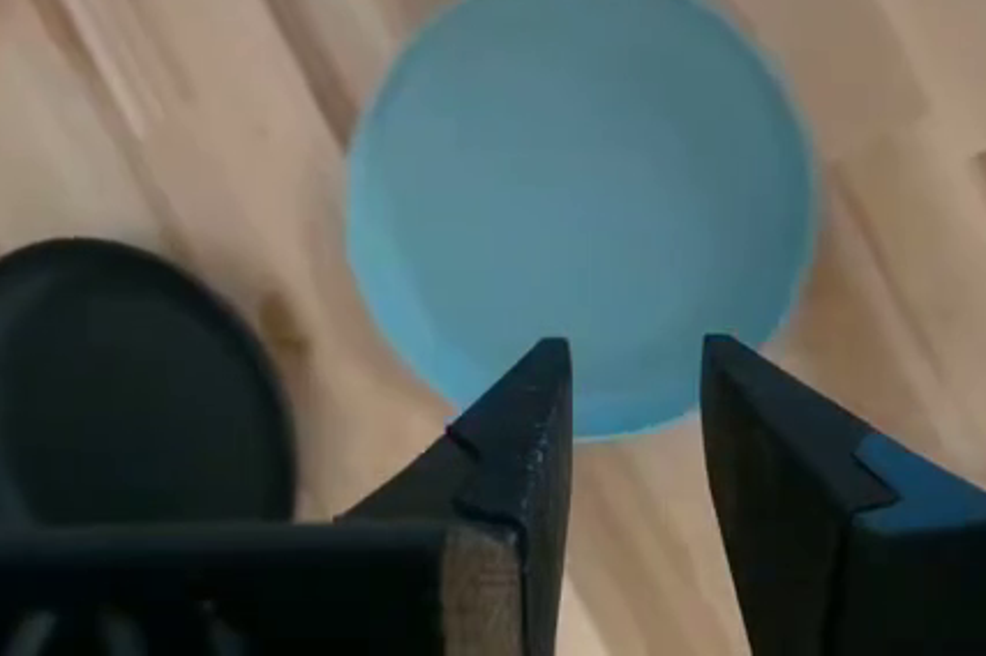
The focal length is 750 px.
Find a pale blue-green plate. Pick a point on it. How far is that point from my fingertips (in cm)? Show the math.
Where the fingertips would meet: pixel (641, 370), depth ≈ 10.9 cm
Pale blue-green plate: pixel (583, 169), depth ≈ 31.1 cm
Forward = object depth − fingertip depth = 31.1 − 10.9 = 20.2 cm
Right of the fingertips ≈ -0.4 cm
Down from the fingertips ≈ -4.9 cm
Distance = √(forward² + right² + down²) = √(20.2² + (-0.4)² + (-4.9)²) = 20.8 cm
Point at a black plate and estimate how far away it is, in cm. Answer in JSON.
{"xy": [100, 412], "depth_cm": 35.7}
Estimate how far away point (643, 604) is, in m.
0.324
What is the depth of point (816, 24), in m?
0.290
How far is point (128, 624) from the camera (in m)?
0.036
